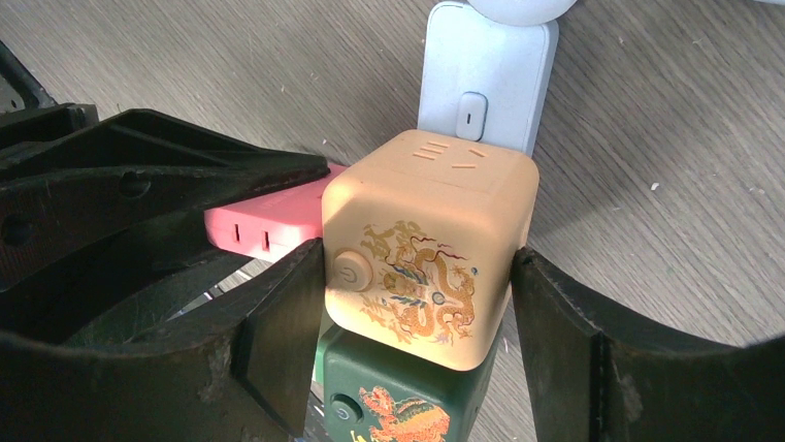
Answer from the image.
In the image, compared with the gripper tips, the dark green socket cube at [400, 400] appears lower.
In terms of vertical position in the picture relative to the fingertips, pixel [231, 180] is further up.
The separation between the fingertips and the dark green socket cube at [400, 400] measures 5 centimetres.
